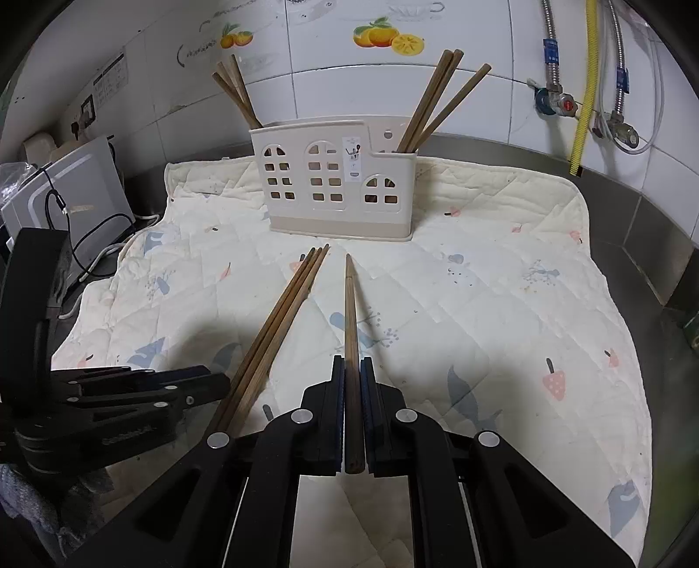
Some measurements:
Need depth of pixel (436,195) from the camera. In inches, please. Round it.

Approximately 14 inches.

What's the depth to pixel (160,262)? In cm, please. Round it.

Approximately 33 centimetres.

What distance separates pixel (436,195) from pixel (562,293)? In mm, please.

Approximately 220 millimetres.

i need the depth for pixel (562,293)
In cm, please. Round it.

Approximately 23 centimetres.

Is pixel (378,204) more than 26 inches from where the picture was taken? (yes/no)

No.

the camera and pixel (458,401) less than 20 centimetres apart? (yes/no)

Yes.

